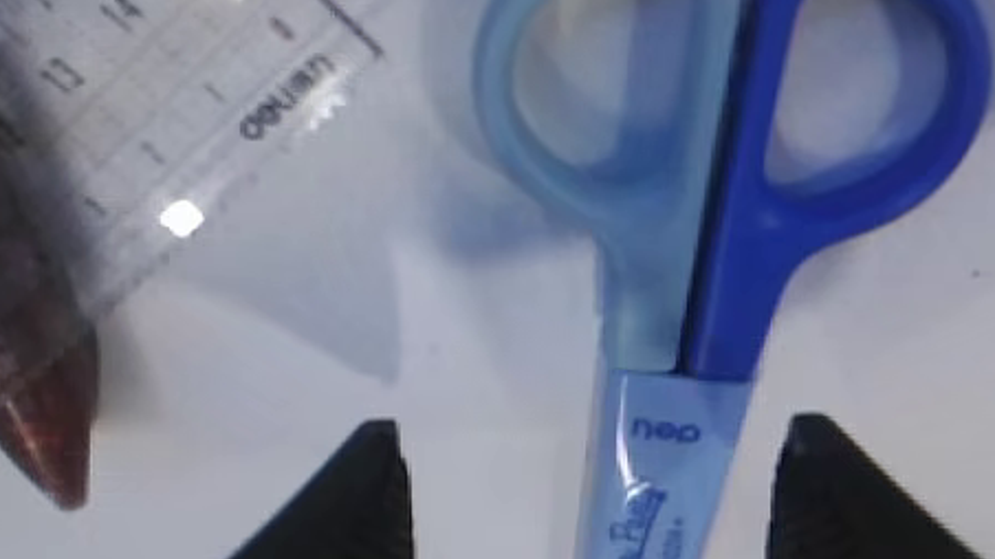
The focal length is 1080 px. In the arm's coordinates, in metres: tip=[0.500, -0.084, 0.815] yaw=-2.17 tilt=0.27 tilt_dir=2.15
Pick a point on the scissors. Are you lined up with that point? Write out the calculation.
Scissors: pixel (707, 267)
Spot straight below the gripper: (594, 360)
Error right in the image: about 0.013 m
Error up in the image: about 0.015 m
Image right, in the arm's axes = (cos(yaw), sin(yaw)) = (cos(-2.17), sin(-2.17)) = (-0.564, -0.826)
Image up, in the arm's axes = (-sin(yaw), cos(yaw)) = (0.826, -0.564)
Move = error right * image right + error up * image up = 0.013 * (-0.564, -0.826) + 0.015 * (0.826, -0.564) = (0.005, -0.019) m
New position = tip + move = (0.500, -0.084) + (0.005, -0.019) = (0.505, -0.103) m
Length of the move = sqrt(0.005^2 + (-0.019)^2) = 0.01965 m
Lined up (within 0.02 m)? 0.01965 < 0.02, so yes
